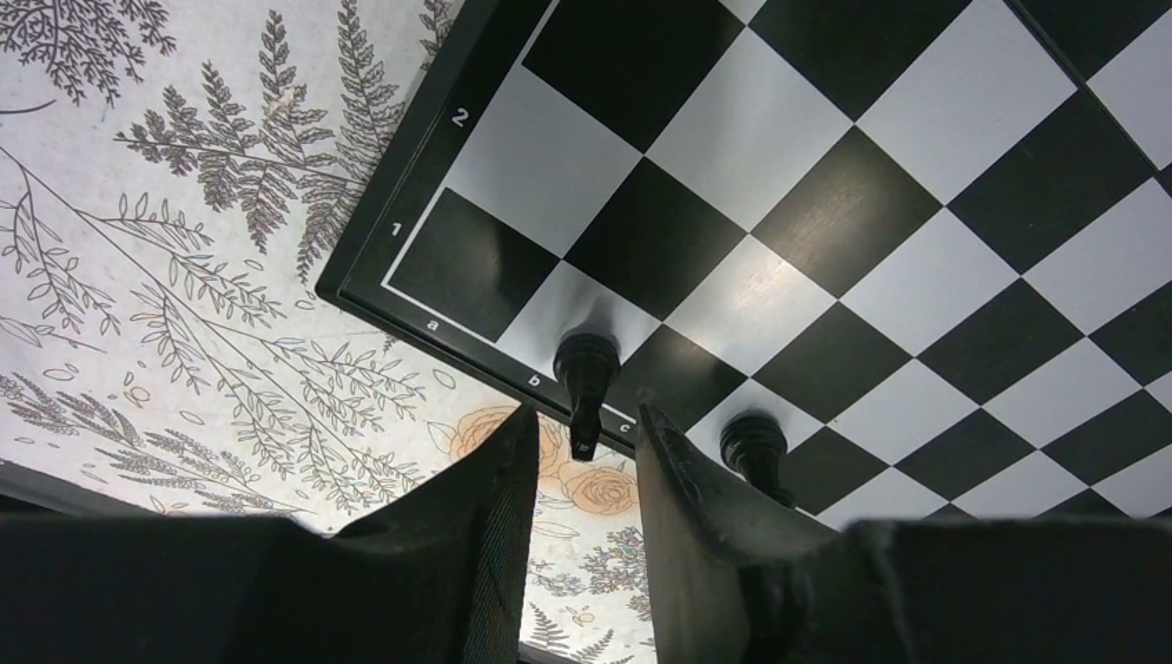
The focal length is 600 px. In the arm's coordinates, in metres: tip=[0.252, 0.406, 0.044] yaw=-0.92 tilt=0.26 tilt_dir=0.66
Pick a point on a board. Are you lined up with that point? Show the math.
Board: at (832, 197)
Where the gripper would land: (588, 412)
Error right in the picture ≈ 0.056 m
Error up in the picture ≈ 0.048 m
Picture right, in the arm's axes = (cos(yaw), sin(yaw)) = (cos(-0.92), sin(-0.92)) = (0.606, -0.796)
Picture up, in the arm's axes = (-sin(yaw), cos(yaw)) = (0.796, 0.606)
Move = error right × picture right + error up × picture up = 0.056 × (0.606, -0.796) + 0.048 × (0.796, 0.606) = (0.072, -0.015) m
Target = tip + move = (0.252, 0.406) + (0.072, -0.015) = (0.324, 0.391) m
Length of the move = √(0.072² + (-0.015)²) = 0.074 m
Lined up (within 0.02 m)? 0.074 ≥ 0.02, so no
